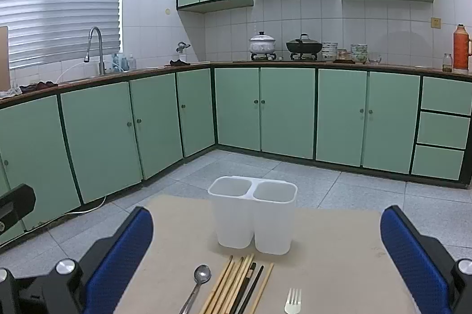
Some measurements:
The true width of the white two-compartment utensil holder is 0.140 m.
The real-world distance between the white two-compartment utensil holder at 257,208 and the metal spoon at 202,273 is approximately 0.150 m.
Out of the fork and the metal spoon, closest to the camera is the fork.
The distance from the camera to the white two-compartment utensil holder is 0.447 m.
